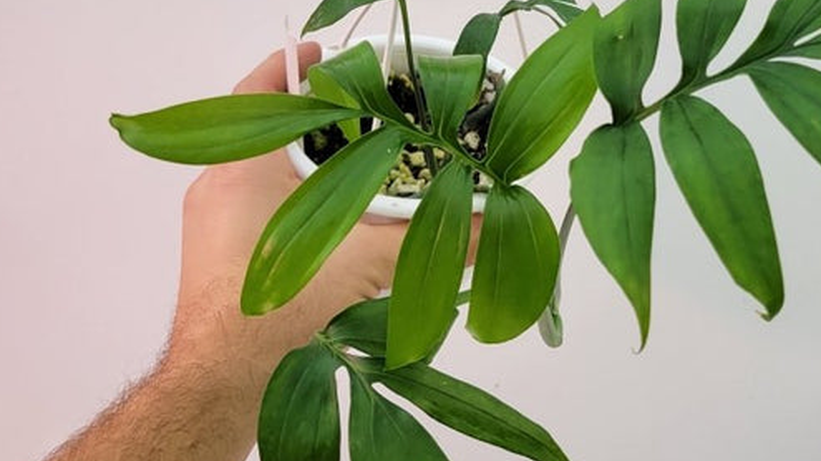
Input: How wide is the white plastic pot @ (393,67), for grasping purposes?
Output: 4.2 inches
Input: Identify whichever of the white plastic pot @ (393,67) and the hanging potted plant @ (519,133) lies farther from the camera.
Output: the white plastic pot
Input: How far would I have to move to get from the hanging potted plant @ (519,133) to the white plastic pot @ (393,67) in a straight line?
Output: 11.5 inches
